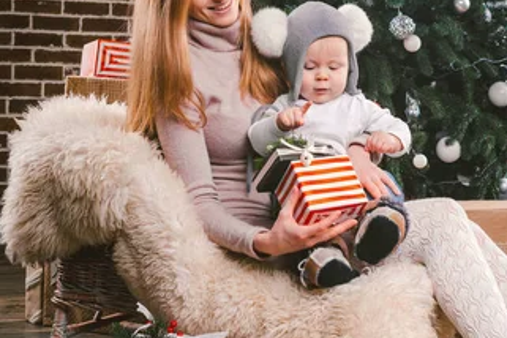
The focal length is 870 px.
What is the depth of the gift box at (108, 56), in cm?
266.2
